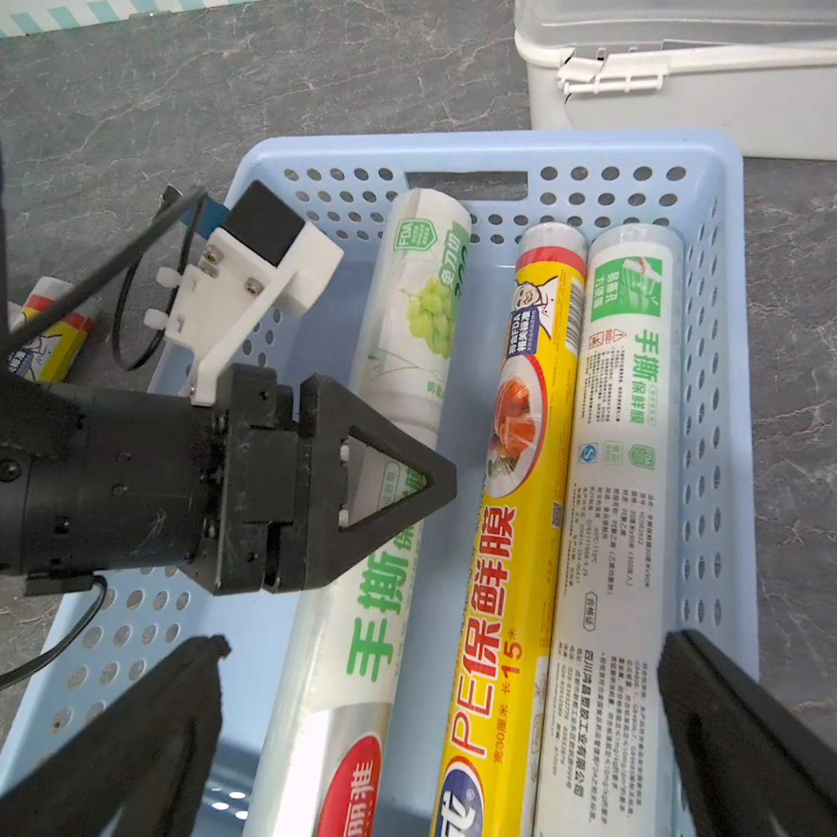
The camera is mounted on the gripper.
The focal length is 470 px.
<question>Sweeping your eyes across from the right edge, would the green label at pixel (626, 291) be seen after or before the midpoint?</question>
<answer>before</answer>
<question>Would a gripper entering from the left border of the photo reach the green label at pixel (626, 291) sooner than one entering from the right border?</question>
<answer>no</answer>
